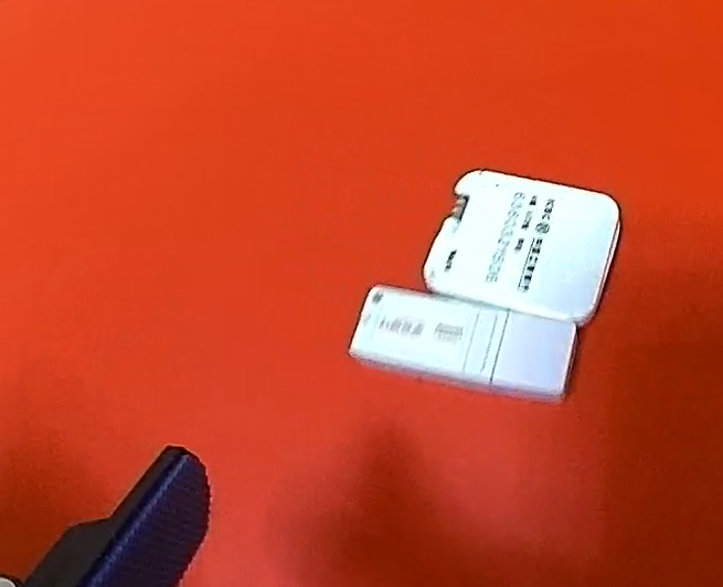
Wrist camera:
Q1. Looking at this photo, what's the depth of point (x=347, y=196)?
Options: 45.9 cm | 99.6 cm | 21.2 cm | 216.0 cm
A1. 21.2 cm

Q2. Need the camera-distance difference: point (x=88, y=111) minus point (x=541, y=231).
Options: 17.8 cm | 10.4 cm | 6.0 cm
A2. 10.4 cm

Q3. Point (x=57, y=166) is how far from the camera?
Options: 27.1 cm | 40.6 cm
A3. 27.1 cm

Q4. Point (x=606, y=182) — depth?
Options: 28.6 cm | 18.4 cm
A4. 18.4 cm

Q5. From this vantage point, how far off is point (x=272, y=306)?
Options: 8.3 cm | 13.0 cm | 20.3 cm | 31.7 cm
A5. 20.3 cm

